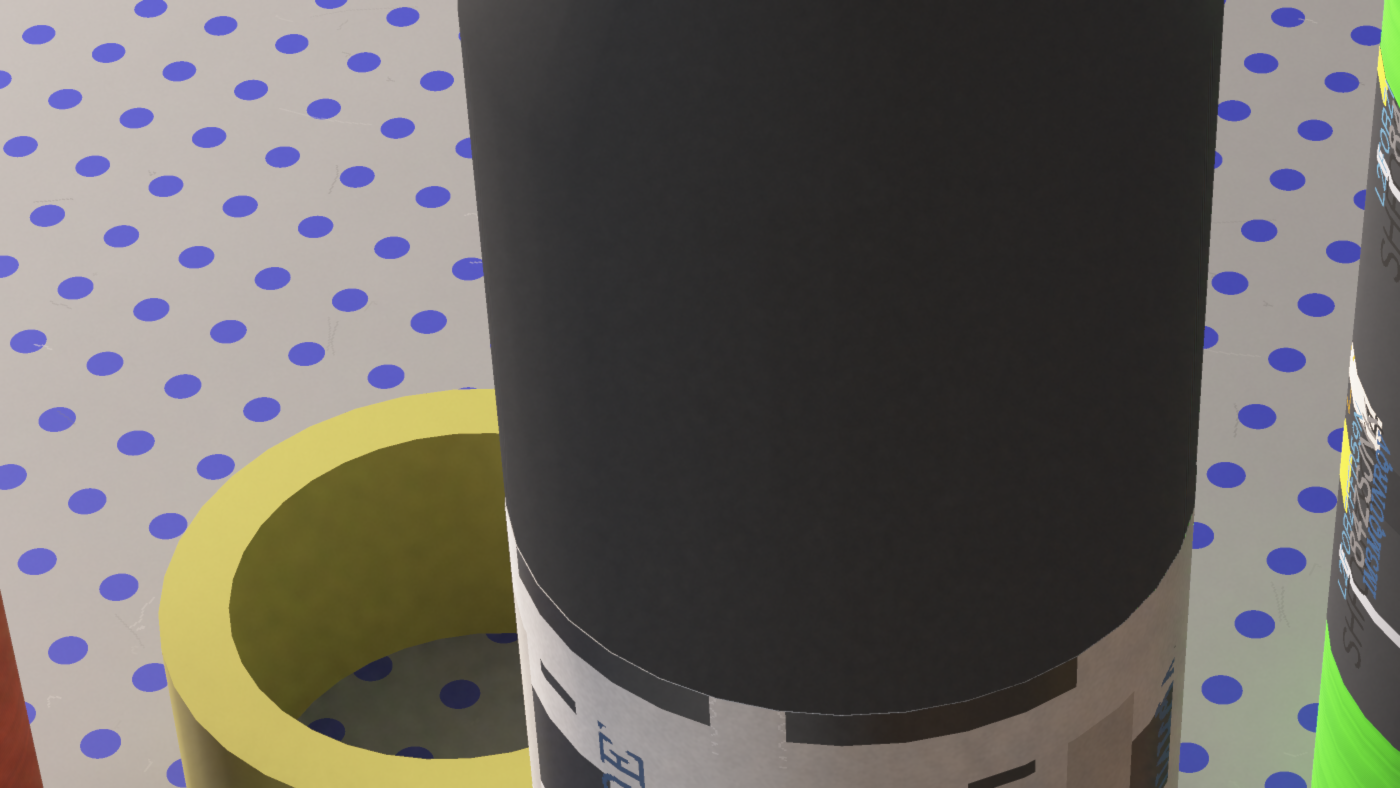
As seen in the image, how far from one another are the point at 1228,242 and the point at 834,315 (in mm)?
360

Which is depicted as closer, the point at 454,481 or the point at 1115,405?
the point at 1115,405

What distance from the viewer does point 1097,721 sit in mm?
486

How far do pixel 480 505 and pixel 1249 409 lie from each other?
0.15m

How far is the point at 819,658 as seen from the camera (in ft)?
1.52

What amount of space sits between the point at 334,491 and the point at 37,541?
3.27 inches

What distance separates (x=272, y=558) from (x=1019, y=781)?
0.21 metres

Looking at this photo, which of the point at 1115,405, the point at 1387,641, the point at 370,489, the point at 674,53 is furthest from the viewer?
the point at 370,489

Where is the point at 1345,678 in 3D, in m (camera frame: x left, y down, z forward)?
(-0.103, 0.045, 0.627)

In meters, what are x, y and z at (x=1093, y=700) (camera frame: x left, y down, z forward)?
(-0.048, 0.038, 0.483)

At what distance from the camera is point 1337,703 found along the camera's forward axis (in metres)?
0.64

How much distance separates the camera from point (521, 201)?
17.43 inches

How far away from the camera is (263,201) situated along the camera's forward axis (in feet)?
2.62

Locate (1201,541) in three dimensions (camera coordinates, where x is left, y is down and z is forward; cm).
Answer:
(-9.1, 2.7, 71.2)

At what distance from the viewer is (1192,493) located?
490mm

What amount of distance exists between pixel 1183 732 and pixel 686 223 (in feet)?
0.91

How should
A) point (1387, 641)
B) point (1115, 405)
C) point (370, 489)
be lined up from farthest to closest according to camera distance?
1. point (370, 489)
2. point (1387, 641)
3. point (1115, 405)

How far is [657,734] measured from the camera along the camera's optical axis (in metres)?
0.48

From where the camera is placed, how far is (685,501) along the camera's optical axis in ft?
1.48

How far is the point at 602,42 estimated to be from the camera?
42.3cm

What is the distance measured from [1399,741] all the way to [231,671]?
18.5cm

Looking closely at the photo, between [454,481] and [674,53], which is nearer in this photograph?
[674,53]

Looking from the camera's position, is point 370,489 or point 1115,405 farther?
point 370,489
